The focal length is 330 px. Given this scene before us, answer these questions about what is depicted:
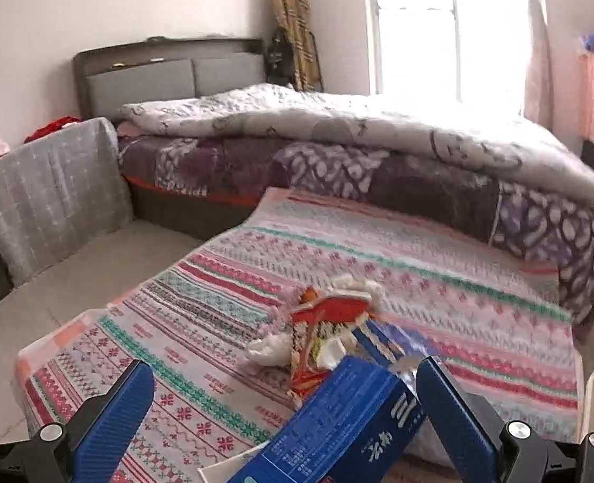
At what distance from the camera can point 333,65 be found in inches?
102.83

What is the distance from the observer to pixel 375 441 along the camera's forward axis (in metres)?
0.174

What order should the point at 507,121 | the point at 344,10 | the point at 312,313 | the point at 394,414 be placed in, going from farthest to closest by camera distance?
the point at 344,10 → the point at 507,121 → the point at 312,313 → the point at 394,414

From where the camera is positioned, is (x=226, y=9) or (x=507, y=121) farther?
(x=226, y=9)

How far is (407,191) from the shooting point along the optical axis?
0.624 m

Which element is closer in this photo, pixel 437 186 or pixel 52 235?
pixel 437 186

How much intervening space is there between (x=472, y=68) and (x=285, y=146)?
2.128 m

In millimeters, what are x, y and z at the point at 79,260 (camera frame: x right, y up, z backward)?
(-886, -59, -1122)

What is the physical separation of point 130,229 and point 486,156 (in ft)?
4.461

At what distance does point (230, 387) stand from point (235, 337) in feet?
0.238

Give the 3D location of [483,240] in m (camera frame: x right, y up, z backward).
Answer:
(0.351, 0.009, -0.544)

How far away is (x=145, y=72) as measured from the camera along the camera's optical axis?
5.114ft

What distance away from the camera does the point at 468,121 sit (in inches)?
41.63

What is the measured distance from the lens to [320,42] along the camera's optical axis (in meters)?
2.558

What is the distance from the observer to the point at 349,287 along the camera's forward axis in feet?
1.307

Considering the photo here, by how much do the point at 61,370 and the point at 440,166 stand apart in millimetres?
753

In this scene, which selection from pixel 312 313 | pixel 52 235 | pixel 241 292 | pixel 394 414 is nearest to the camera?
pixel 394 414

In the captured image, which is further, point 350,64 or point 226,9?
point 350,64

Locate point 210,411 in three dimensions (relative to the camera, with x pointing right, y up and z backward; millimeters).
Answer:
(-84, -164, -280)

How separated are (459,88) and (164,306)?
2.617m

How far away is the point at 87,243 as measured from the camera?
1.219 meters

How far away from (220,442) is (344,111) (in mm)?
827

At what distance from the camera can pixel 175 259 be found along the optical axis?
1.082 m
